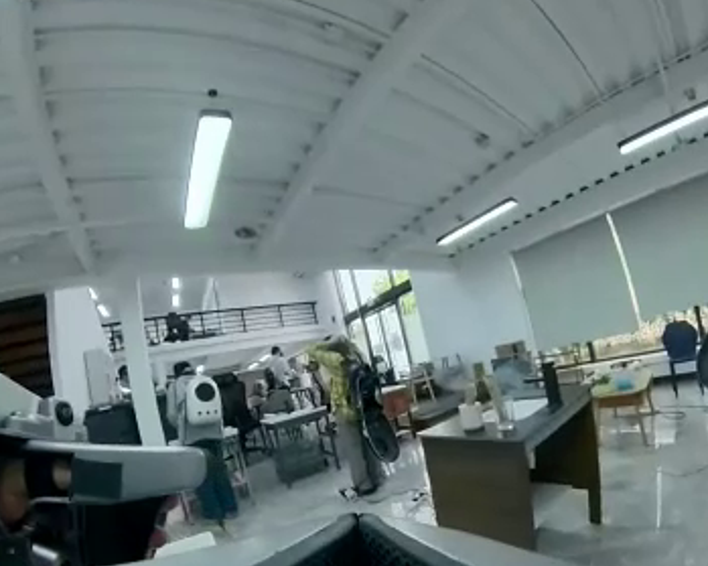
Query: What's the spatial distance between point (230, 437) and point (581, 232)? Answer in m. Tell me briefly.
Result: Estimated: 5.55 m.
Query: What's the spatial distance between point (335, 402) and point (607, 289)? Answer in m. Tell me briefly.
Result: That's roughly 4.33 m.
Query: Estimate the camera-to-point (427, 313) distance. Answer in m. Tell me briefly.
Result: Roughly 6.08 m from the viewpoint.
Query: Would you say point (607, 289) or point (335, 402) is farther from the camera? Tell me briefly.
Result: Point (607, 289) is further away.
